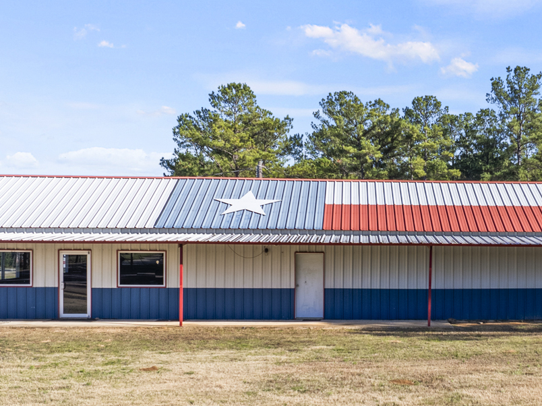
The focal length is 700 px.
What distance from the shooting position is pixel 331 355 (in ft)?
47.8

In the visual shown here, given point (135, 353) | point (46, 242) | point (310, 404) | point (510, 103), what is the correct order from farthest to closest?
point (510, 103) → point (46, 242) → point (135, 353) → point (310, 404)

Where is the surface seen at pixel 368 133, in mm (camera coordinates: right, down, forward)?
(6408, -4450, 45153)

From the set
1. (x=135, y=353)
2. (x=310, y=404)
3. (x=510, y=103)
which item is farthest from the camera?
(x=510, y=103)

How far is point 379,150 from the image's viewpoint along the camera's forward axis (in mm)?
44376

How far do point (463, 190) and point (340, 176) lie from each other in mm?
21633

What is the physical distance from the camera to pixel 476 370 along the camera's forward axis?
1222 centimetres

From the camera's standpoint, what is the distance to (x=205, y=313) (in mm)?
21942

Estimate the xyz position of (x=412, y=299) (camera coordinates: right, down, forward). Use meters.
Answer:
(4.44, 3.02, 21.23)

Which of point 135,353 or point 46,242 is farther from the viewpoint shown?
point 46,242

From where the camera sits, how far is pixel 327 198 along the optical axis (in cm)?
2352

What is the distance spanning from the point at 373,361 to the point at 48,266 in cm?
1259

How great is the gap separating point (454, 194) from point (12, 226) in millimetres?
13773

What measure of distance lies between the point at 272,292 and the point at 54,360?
27.1 feet

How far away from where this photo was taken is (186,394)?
11.0 metres

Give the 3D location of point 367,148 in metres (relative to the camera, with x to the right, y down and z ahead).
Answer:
(6.17, -3.41, 44.10)

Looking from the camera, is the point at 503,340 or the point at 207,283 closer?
the point at 503,340

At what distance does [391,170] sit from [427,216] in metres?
22.5

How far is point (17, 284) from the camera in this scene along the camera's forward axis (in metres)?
22.9

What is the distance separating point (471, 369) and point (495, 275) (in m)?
9.21

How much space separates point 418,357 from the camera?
1394 cm

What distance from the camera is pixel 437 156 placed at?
44.5 meters

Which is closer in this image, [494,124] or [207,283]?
[207,283]
